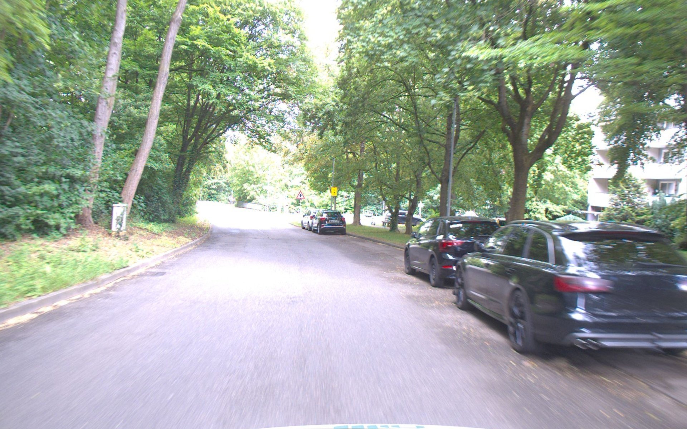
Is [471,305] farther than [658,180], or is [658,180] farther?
[658,180]

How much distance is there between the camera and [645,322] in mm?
5531

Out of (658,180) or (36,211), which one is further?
(658,180)

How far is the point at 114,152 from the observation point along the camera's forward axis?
2299cm

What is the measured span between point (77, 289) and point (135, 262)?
4.58 meters

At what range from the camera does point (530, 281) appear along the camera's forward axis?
6.34 metres

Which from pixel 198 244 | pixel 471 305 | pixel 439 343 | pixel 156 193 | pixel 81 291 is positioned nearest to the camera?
pixel 439 343

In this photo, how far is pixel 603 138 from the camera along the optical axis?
2932 cm

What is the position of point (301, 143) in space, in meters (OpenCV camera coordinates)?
(-3.82, -5.20, 46.54)

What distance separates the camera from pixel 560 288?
5.80 meters

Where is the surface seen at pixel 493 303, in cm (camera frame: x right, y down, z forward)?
(194, 119, 778)

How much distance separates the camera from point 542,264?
6.12 m

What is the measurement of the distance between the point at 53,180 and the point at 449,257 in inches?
436

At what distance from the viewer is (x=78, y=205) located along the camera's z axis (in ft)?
55.9

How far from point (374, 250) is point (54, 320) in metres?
15.7

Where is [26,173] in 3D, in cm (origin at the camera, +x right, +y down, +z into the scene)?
(-798, -88, 1430)

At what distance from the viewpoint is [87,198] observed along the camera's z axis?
16.7 meters

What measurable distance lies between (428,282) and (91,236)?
10942 millimetres

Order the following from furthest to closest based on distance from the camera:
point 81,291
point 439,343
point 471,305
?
point 81,291
point 471,305
point 439,343

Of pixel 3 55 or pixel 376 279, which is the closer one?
pixel 3 55

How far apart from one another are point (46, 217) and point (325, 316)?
388 inches

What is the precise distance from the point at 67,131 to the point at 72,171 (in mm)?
1109

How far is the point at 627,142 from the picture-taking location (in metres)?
27.1
